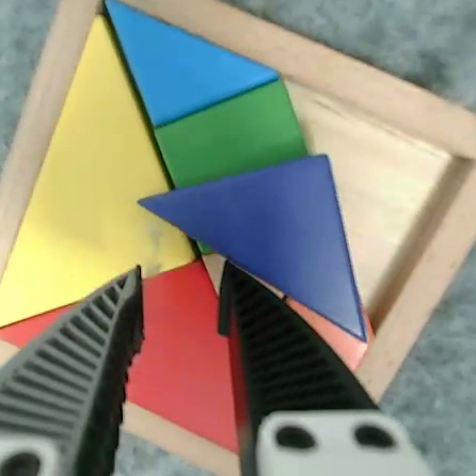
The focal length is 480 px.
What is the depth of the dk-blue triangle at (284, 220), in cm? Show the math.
True span ≈ 3.6 cm
Edge pixels: (252, 273), (325, 156)
Span in the image = sqrt((325 - 252)^2 + (273 - 156)^2) = 138 px
Distance = focal length * true span / span in the image = 480 * 3.6 / 138 = 12.5 cm
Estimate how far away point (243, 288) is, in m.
0.120
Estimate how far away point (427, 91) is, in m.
0.121
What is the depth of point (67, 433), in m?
0.077
